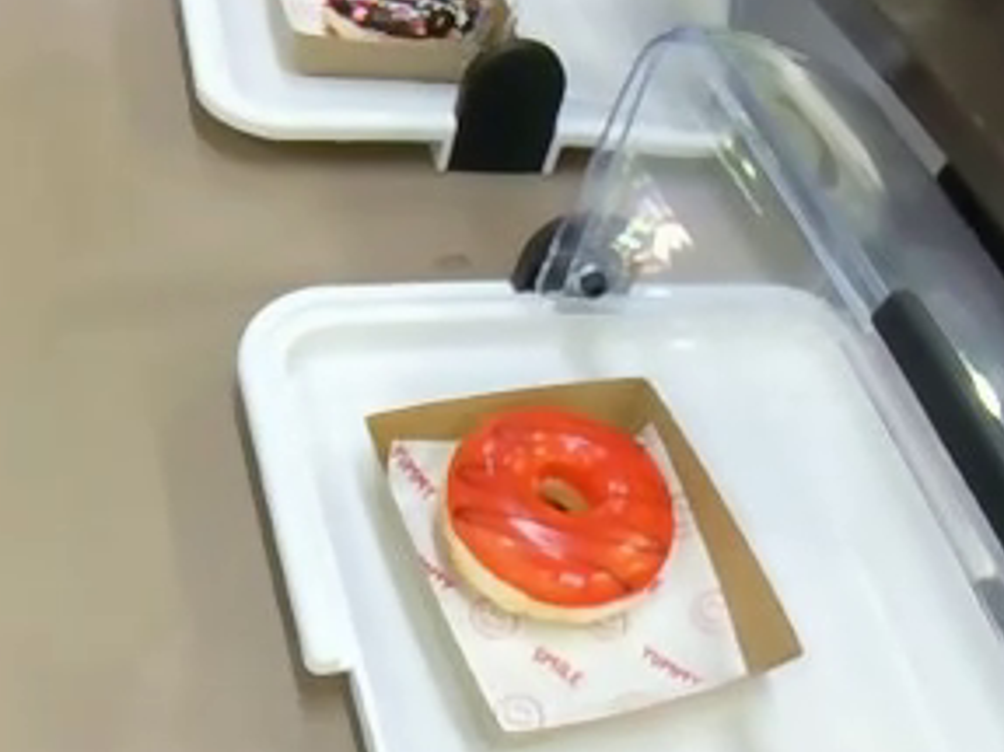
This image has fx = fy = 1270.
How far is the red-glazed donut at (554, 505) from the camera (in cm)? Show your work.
Physical size ≈ 8.9 cm
Edge pixels: (444, 490), (673, 541)
Size in the image = sqrt((673 - 444)^2 + (541 - 490)^2) = 235 px
Depth = focal length * physical size / size in the image = 1270 * 8.9 / 235 = 48.1 cm
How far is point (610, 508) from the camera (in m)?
0.472
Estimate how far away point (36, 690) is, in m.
0.425
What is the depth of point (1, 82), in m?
0.608
